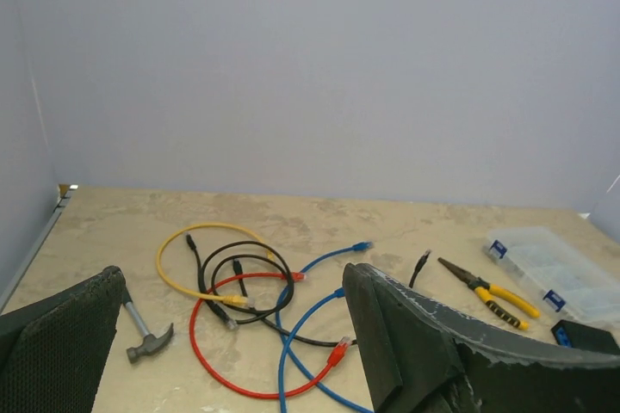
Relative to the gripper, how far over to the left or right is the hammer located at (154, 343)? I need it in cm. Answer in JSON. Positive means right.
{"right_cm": -12.0}

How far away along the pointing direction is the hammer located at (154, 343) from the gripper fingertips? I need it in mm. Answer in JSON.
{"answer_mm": 96}

